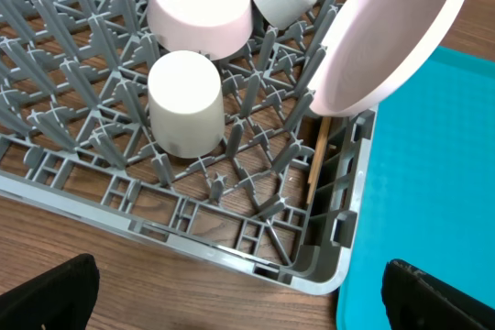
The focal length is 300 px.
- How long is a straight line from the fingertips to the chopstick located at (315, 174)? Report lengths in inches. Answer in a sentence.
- It's 9.5 inches.
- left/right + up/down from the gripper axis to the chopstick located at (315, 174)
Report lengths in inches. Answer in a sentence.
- It's 3.1 inches to the right and 3.1 inches down in the gripper's frame.
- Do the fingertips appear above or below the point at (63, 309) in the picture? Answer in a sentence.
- In the picture, the fingertips are above the point at (63, 309).
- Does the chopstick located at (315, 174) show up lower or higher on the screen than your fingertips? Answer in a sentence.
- The chopstick located at (315, 174) is higher in the image.
